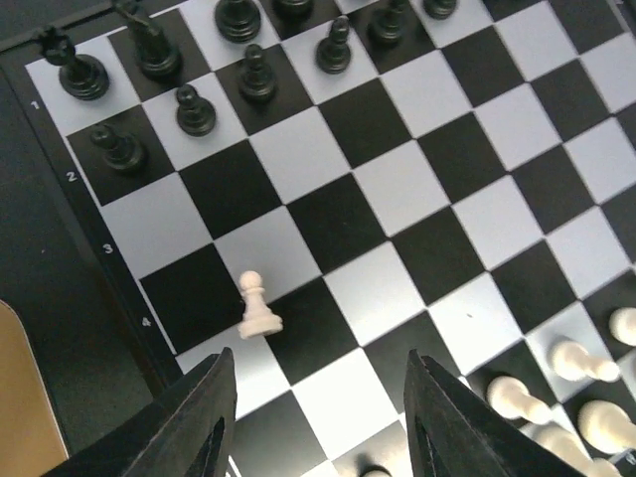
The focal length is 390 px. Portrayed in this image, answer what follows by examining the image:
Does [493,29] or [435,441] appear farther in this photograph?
[493,29]

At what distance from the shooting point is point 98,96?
0.501 ft

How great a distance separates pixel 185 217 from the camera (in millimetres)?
152

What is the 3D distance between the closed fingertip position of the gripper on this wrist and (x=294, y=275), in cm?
6.3

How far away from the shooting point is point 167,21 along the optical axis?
0.525 feet

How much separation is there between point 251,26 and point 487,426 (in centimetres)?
16.2

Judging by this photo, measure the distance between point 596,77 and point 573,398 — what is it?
0.15 m

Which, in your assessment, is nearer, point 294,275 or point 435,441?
point 435,441

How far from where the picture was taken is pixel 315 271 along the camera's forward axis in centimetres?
15.6

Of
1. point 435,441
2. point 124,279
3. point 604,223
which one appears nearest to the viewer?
point 435,441

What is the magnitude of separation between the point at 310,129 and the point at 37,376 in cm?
14.7

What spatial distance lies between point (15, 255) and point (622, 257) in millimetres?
261

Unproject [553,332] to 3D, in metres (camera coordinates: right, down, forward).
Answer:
(0.100, 0.039, 0.165)

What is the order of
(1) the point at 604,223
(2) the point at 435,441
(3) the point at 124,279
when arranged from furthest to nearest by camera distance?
1. (1) the point at 604,223
2. (3) the point at 124,279
3. (2) the point at 435,441

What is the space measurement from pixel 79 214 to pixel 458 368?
6.38 inches

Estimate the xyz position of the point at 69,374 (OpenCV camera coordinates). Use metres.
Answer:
(-0.101, 0.054, 0.155)

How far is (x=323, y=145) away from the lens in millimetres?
162

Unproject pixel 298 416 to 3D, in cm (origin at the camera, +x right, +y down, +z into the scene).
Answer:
(-0.8, 6.8, 14.9)

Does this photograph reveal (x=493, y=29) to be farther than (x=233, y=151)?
Yes

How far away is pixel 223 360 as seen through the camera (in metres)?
0.09

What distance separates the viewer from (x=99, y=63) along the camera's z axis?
15.0 centimetres

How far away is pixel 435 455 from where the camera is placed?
0.08 meters

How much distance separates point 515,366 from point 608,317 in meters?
0.05

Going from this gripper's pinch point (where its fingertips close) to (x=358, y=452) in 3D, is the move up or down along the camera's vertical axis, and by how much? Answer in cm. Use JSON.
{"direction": "down", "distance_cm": 4.9}

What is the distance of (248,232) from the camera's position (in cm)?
15.4

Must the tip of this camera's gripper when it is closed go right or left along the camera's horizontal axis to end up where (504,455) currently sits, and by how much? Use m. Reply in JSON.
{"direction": "right", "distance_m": 0.024}

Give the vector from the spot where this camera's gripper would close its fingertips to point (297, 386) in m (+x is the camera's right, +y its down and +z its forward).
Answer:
(-0.009, 0.023, 0.055)
